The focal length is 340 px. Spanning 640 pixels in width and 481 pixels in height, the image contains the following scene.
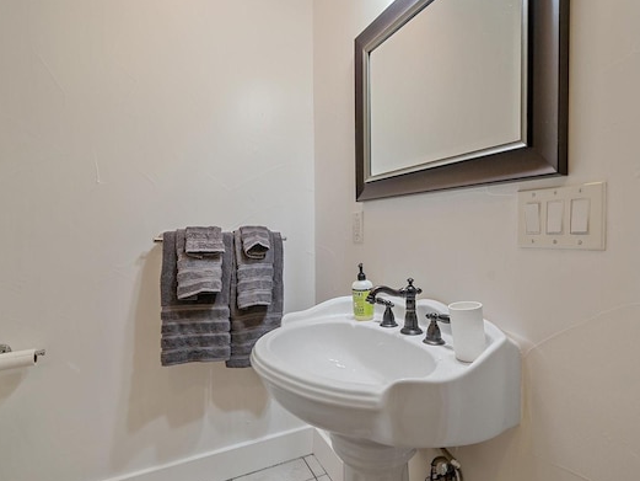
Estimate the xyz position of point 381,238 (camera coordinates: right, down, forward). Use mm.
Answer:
(218, -9, 1185)

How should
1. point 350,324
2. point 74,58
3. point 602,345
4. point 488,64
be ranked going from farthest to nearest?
point 74,58 > point 350,324 > point 488,64 > point 602,345

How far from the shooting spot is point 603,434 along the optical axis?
1.87 feet

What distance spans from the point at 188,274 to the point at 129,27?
0.98 m

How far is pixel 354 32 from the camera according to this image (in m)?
1.32

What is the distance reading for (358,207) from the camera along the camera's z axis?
1323 mm

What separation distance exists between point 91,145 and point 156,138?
8.6 inches

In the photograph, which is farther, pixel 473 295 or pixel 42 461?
pixel 42 461

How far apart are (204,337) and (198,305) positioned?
125mm

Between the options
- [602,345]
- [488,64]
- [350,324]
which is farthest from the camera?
[350,324]

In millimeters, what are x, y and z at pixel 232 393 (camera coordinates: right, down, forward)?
(-377, 669, 1549)

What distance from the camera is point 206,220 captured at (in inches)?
58.6

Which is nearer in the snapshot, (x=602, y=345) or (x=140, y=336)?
(x=602, y=345)

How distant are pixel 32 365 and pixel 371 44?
5.38ft

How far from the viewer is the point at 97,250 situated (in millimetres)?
1354

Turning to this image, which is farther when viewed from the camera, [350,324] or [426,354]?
[350,324]

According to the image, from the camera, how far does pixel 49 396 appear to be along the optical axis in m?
1.32

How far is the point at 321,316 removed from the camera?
121 centimetres

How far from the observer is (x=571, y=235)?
0.60m

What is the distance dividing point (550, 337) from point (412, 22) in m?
0.94

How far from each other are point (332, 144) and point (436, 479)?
125 centimetres

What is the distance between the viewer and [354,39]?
51.5 inches

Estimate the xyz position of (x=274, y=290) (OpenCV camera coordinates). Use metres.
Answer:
(-0.19, 0.21, 1.47)
